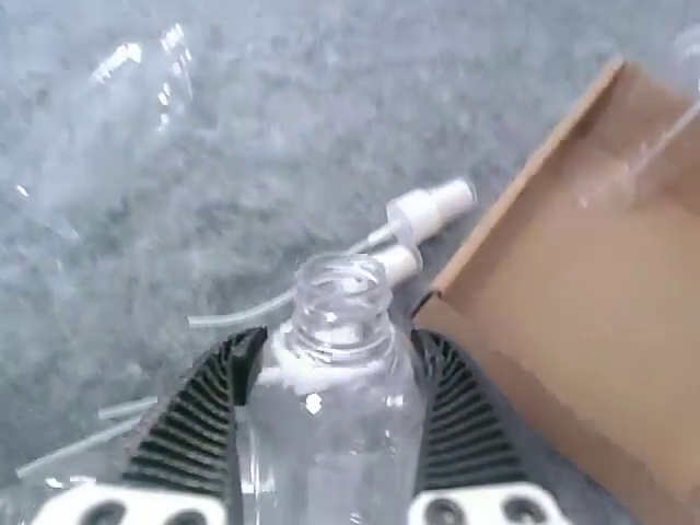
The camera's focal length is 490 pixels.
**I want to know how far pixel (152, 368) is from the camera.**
22.2 centimeters

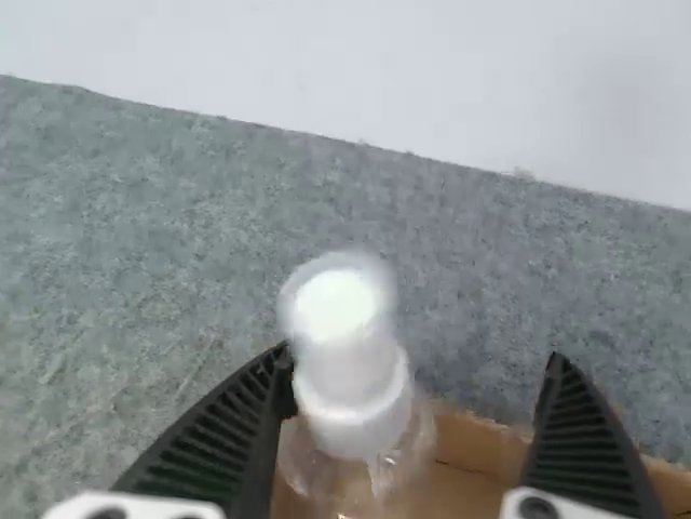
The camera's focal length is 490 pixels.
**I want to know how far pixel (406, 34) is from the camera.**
35.1 centimeters

